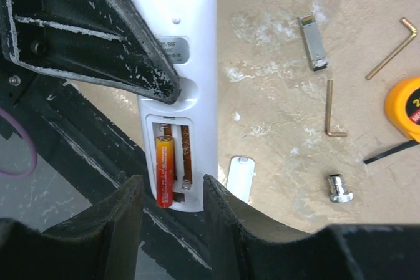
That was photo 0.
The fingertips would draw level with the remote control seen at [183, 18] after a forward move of 32 mm.
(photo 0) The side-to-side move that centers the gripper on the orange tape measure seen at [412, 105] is 231 mm right.
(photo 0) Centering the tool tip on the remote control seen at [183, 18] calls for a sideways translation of 5 mm right.
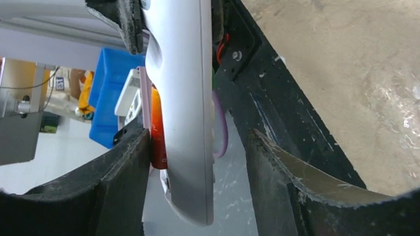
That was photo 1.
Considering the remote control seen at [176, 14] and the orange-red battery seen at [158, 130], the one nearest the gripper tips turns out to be the orange-red battery.
